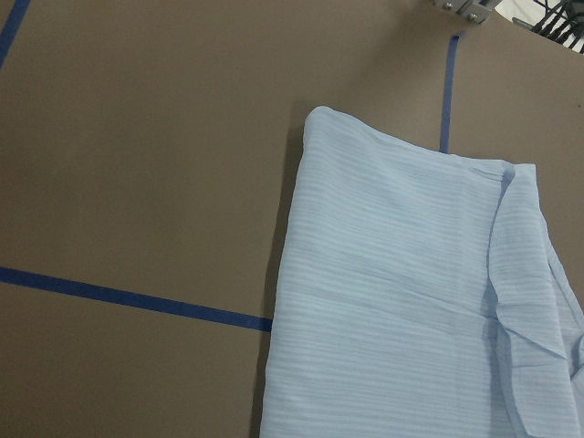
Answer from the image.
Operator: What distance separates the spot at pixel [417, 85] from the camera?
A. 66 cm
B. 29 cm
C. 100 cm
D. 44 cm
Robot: D
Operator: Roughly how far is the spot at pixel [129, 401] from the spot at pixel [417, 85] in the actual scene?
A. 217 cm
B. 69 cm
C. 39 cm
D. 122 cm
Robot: C
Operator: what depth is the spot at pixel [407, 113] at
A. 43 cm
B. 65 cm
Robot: A
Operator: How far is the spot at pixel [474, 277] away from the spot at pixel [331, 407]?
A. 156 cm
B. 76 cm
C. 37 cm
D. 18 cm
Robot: D
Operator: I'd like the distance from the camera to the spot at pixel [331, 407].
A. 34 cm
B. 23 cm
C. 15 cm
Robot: A
